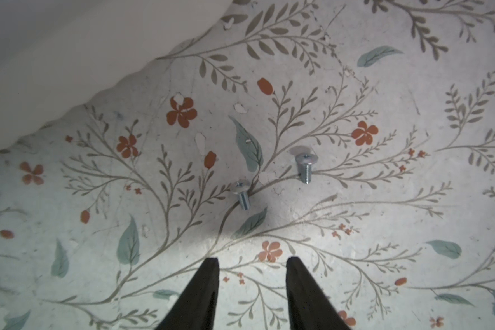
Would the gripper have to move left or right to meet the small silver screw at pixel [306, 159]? Right, that's it.
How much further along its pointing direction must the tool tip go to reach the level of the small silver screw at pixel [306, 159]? Approx. 3.6 cm.
